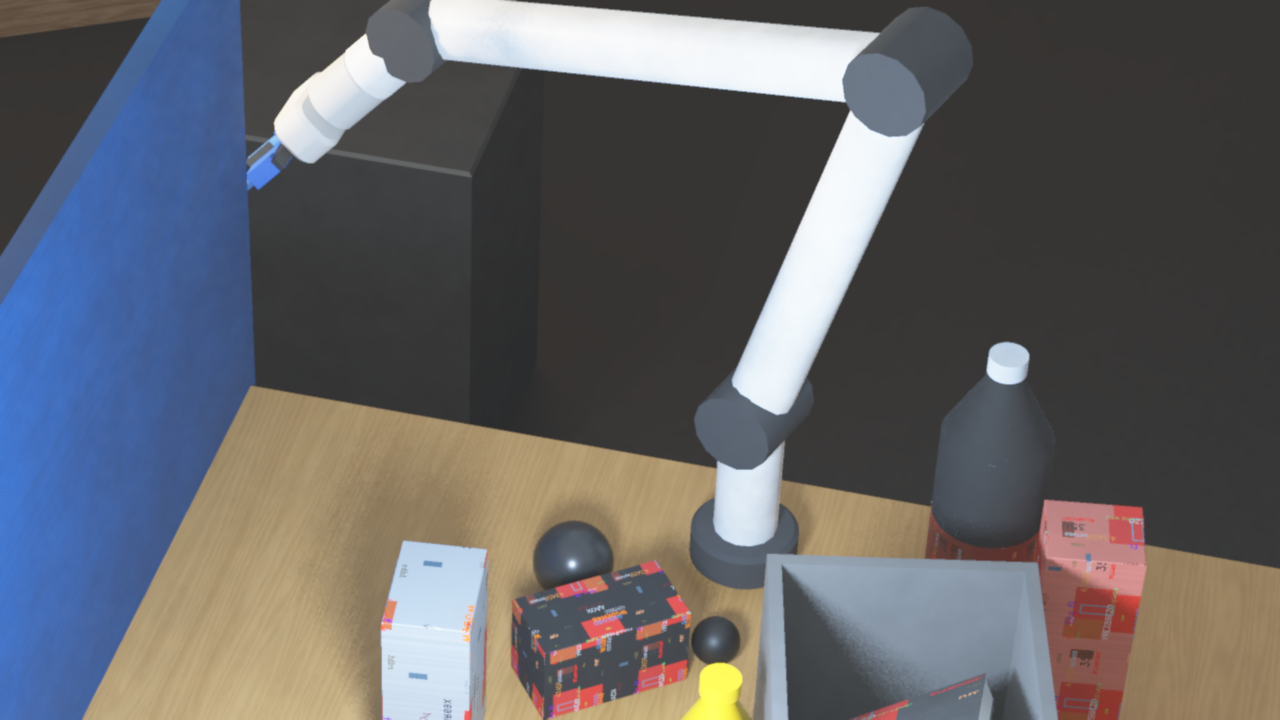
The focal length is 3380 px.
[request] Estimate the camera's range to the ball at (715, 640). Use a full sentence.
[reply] The camera is separated from the ball at (715, 640) by 2.69 metres.
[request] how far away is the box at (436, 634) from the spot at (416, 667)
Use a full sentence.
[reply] The distance of the spot at (416, 667) from the box at (436, 634) is about 0.04 metres.
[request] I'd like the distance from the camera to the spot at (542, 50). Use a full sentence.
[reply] From the viewpoint of this photo, the spot at (542, 50) is 2.67 metres away.
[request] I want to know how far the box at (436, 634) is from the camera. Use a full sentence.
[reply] The scene depth at the box at (436, 634) is 2.49 metres.
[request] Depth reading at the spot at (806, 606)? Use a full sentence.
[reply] Relative to the camera, the spot at (806, 606) sits at a depth of 2.51 metres.
